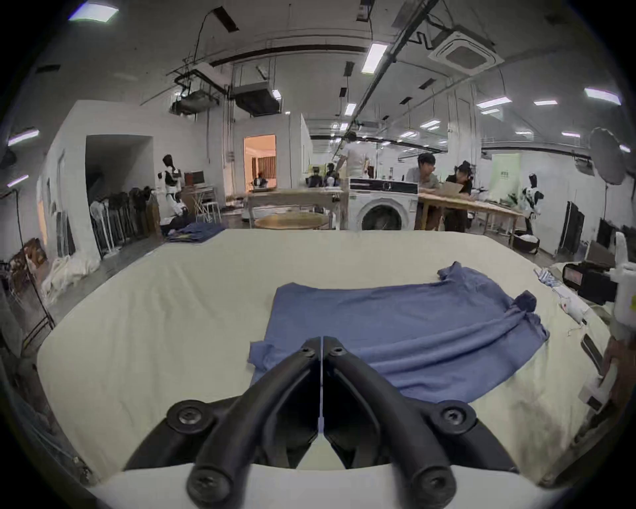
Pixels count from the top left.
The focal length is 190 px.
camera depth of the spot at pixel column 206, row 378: 0.21 meters
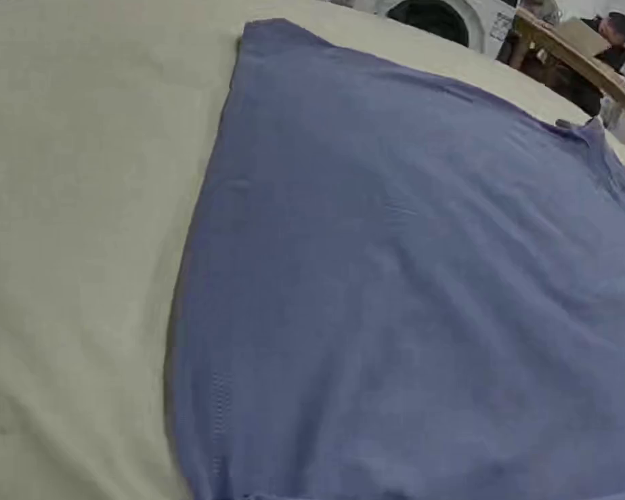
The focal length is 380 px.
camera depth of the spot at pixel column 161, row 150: 0.20 meters
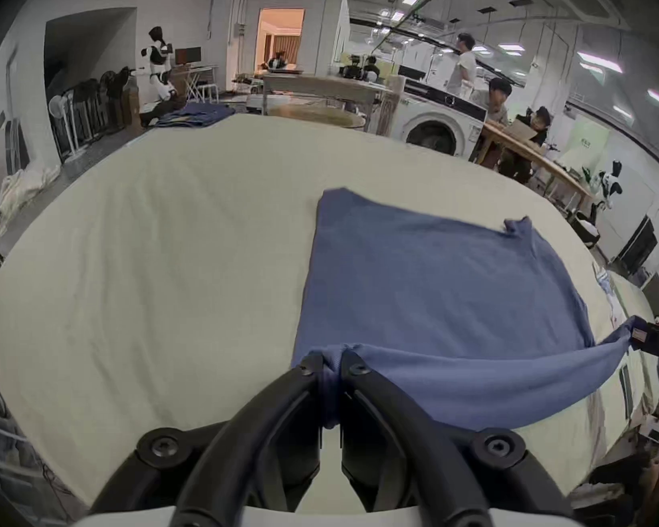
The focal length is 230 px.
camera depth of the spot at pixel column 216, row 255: 0.27 meters
